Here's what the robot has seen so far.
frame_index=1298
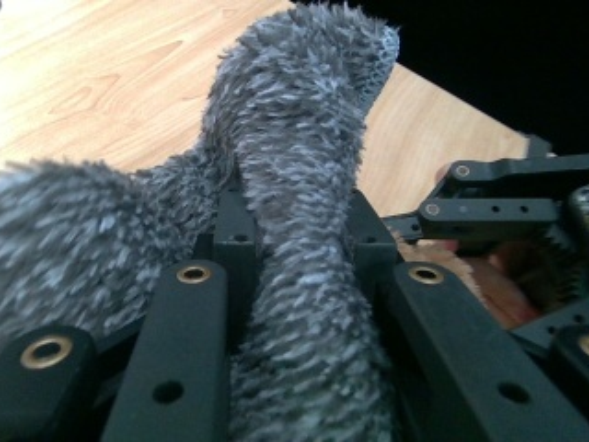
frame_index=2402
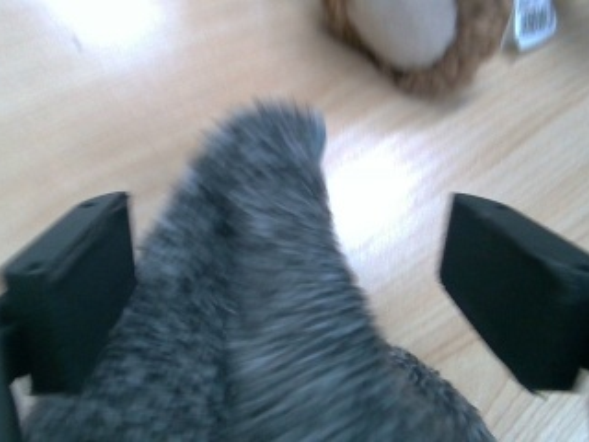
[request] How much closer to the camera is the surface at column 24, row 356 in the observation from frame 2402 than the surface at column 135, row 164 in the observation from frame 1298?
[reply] 18.2 cm
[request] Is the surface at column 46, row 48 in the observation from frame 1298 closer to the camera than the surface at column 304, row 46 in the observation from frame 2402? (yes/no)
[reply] No
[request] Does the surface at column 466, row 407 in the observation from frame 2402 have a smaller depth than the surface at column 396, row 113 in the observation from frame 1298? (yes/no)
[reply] Yes
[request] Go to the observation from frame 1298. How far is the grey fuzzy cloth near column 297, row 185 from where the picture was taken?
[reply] 9.0 cm
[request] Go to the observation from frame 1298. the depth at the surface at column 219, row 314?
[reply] 6.4 cm
